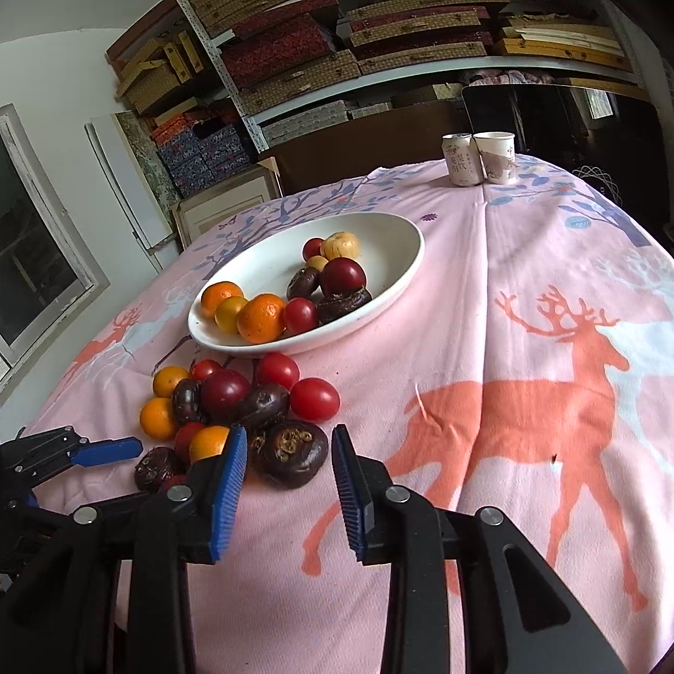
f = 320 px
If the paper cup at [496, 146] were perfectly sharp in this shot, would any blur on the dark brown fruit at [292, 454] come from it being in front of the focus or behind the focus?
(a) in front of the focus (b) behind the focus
a
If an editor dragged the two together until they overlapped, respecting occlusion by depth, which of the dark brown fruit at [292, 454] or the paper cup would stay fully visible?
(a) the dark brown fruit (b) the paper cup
a
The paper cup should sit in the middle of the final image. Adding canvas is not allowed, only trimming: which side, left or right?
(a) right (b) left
b
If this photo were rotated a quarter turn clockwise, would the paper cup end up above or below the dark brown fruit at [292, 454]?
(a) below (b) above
a
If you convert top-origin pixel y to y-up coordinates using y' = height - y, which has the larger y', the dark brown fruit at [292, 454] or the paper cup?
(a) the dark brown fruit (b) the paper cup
b
